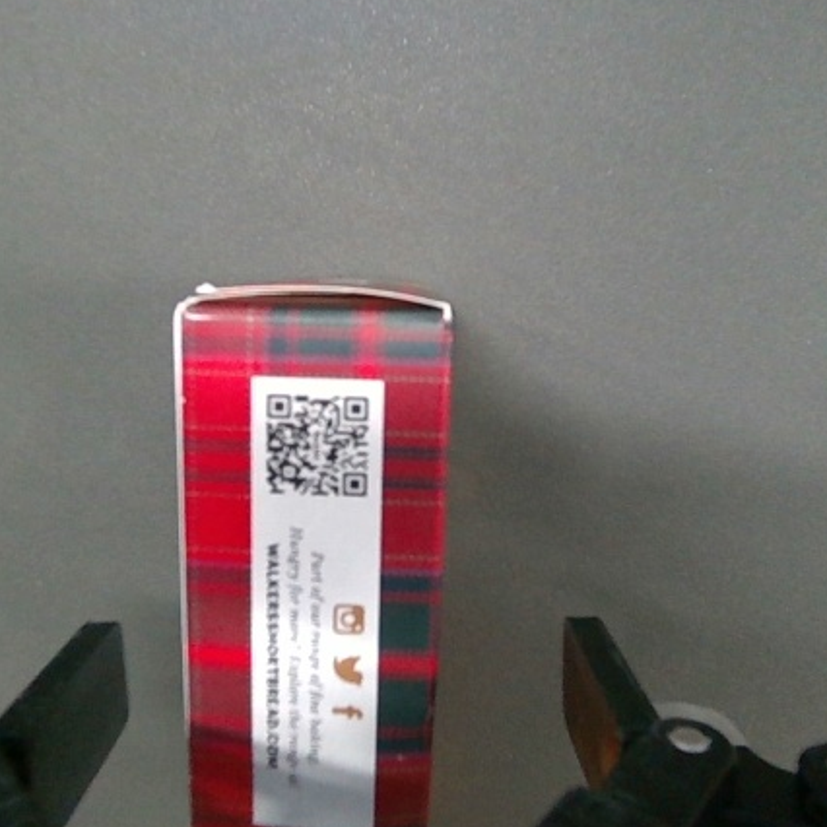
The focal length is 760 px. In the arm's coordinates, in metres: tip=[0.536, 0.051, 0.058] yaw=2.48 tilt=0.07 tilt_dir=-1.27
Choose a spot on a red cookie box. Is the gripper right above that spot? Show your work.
Red cookie box: pixel (315, 587)
Where the gripper would land: (337, 623)
Error right in the picture ≈ 0.002 m
Error up in the picture ≈ 0.024 m
Picture right, in the arm's axes = (cos(yaw), sin(yaw)) = (cos(2.48), sin(2.48)) = (-0.789, 0.614)
Picture up, in the arm's axes = (-sin(yaw), cos(yaw)) = (-0.614, -0.789)
Move = error right × picture right + error up × picture up = 0.002 × (-0.789, 0.614) + 0.024 × (-0.614, -0.789) = (-0.016, -0.018) m
Goal = tip + move = (0.536, 0.051) + (-0.016, -0.018) = (0.520, 0.033) m
Length of the move = √((-0.016)² + (-0.018)²) = 0.024 m
Lined up (within 0.02 m)? 0.024 ≥ 0.02, so no
